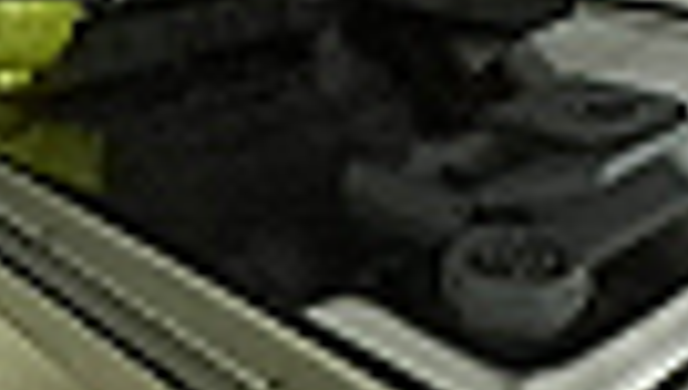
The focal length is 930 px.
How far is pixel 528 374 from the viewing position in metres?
0.312

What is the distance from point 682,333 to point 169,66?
49.8cm

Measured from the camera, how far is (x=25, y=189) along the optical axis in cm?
47.4

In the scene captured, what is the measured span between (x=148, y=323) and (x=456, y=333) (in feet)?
0.464

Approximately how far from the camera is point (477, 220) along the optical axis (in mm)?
410

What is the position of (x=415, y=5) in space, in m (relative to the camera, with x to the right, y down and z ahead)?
(0.064, -0.172, 0.882)

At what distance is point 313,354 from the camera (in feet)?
1.081

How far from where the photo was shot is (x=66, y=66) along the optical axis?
2.375 ft

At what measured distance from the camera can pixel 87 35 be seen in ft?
2.514

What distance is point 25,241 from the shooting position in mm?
482

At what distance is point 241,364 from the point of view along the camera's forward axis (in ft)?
1.180

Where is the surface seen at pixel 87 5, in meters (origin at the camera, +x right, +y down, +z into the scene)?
(-0.216, -0.159, 0.791)

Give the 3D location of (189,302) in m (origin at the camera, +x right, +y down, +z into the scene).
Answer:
(-0.063, 0.044, 0.377)

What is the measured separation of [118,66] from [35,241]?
28.9 centimetres

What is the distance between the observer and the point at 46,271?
455 mm
